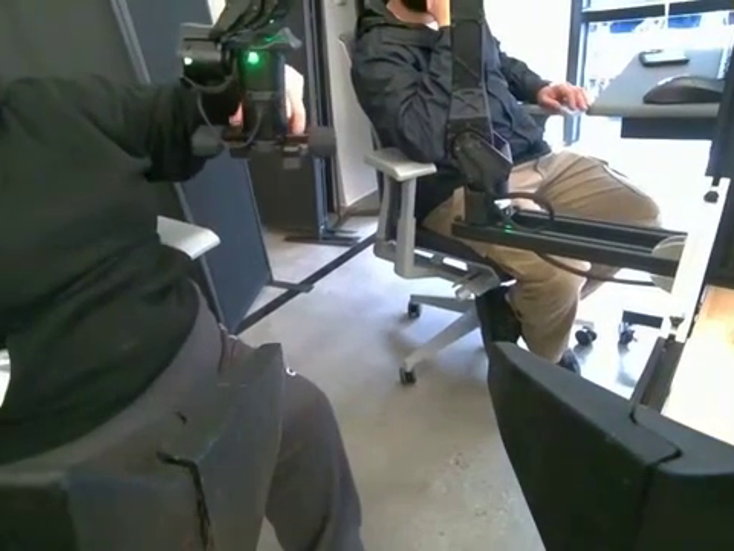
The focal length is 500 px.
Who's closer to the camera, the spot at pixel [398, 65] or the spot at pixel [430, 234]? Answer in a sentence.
Of the spot at pixel [430, 234] and the spot at pixel [398, 65], the one nearer the lens is the spot at pixel [398, 65].
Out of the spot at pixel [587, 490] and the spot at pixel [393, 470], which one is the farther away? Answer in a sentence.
For the spot at pixel [587, 490] versus the spot at pixel [393, 470], the deeper object is the spot at pixel [393, 470].
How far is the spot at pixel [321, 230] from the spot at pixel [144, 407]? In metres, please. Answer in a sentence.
The direct distance between the spot at pixel [321, 230] and the spot at pixel [144, 407] works out to 2.08 m.
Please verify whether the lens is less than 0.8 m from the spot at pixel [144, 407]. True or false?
true
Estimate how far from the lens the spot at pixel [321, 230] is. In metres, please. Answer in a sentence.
The distance from the camera to the spot at pixel [321, 230] is 2.54 m.
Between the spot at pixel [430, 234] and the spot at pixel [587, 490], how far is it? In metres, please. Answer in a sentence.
The spot at pixel [587, 490] and the spot at pixel [430, 234] sit about 1.31 m from each other.
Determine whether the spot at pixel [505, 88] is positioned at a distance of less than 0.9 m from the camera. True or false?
false
